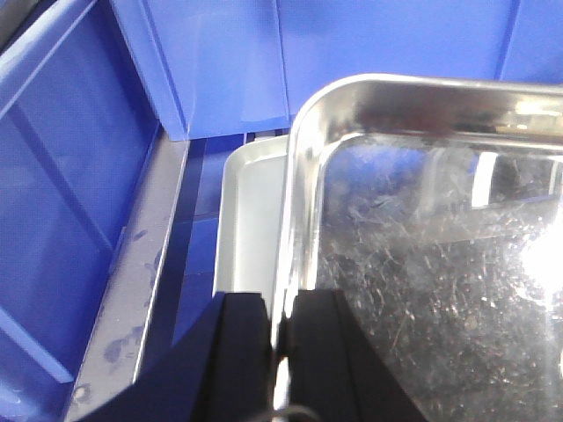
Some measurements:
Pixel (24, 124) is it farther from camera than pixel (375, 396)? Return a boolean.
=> true
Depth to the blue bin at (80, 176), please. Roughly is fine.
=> 30 cm
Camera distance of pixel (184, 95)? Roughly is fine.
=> 37 cm
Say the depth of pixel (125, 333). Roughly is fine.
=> 27 cm
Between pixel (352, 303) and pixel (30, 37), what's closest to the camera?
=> pixel (352, 303)
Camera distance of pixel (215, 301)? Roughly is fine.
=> 11 cm
